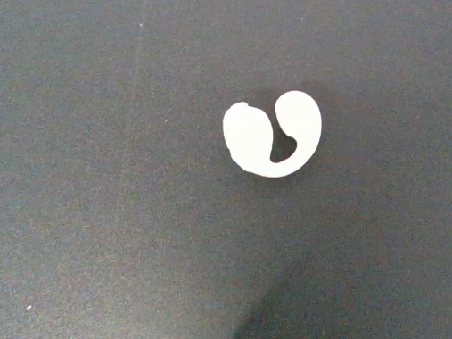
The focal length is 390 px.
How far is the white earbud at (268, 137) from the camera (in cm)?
11.4
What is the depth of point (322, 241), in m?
0.115
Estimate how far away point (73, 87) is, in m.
0.127
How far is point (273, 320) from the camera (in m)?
0.114
